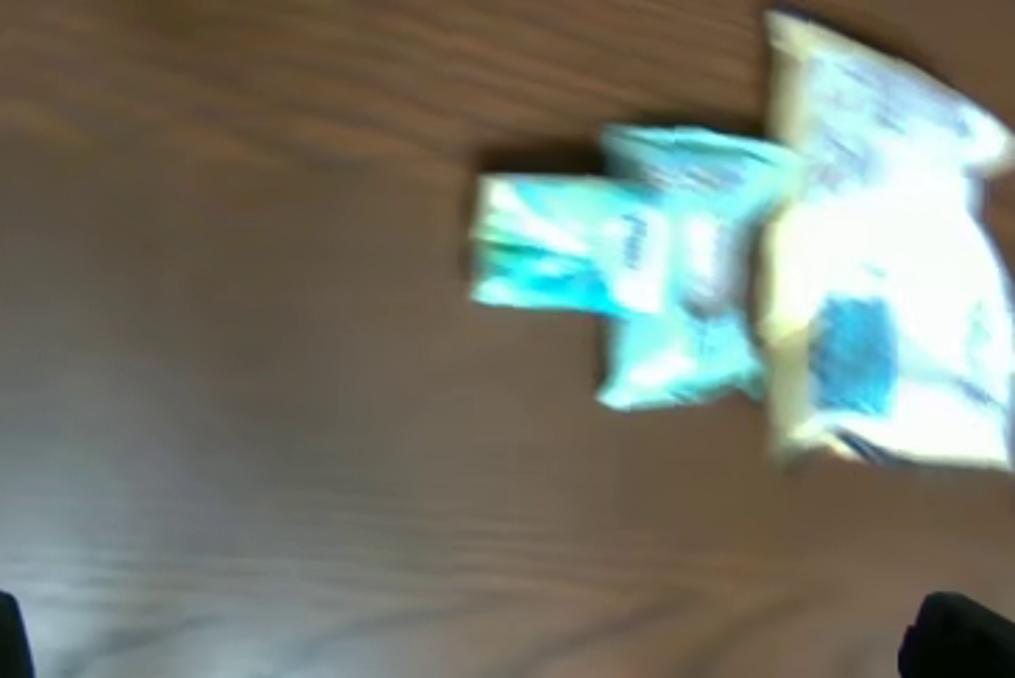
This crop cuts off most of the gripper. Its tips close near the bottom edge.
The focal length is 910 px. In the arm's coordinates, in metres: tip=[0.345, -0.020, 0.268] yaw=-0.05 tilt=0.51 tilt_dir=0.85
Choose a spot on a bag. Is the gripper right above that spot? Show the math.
Bag: at (885, 280)
Where the gripper would land: (222, 367)
Offset right in the picture ≈ 0.283 m
Offset up in the picture ≈ 0.037 m
Picture right, in the arm's axes = (cos(yaw), sin(yaw)) = (cos(-0.05), sin(-0.05)) = (0.999, -0.050)
Picture up, in the arm's axes = (-sin(yaw), cos(yaw)) = (0.050, 0.999)
Move = offset right · picture right + offset up · picture up = 0.283 · (0.999, -0.050) + 0.037 · (0.050, 0.999) = (0.285, 0.023) m
New position = tip + move = (0.345, -0.020) + (0.285, 0.023) = (0.630, 0.003) m
Distance to move = √(0.285² + 0.023²) = 0.286 m
Lined up (within 0.02 m)? 0.286 ≥ 0.02, so no
